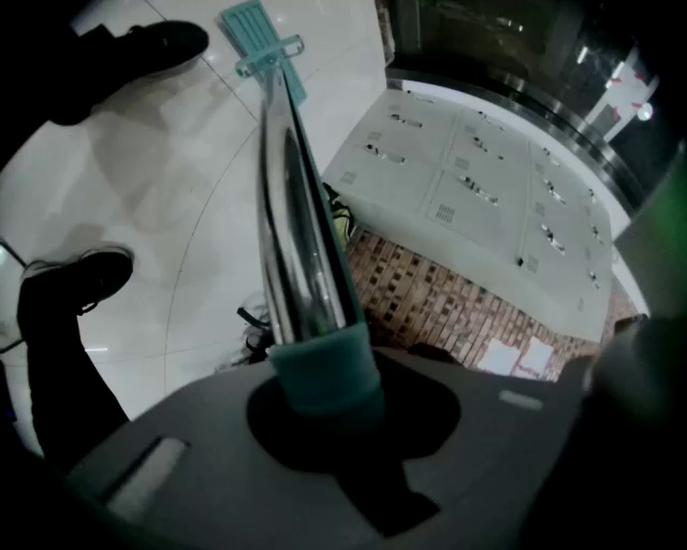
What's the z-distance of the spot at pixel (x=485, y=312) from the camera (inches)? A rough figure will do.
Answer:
Approx. 31 inches
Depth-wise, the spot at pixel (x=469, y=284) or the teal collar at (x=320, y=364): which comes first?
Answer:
The teal collar at (x=320, y=364)
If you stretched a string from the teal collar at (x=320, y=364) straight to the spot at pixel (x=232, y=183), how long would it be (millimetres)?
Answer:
Approx. 535 millimetres
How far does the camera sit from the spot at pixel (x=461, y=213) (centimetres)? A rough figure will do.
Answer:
Approx. 52 centimetres
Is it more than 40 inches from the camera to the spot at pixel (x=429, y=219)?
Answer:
No
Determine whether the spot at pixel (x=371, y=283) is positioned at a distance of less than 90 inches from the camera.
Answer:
Yes
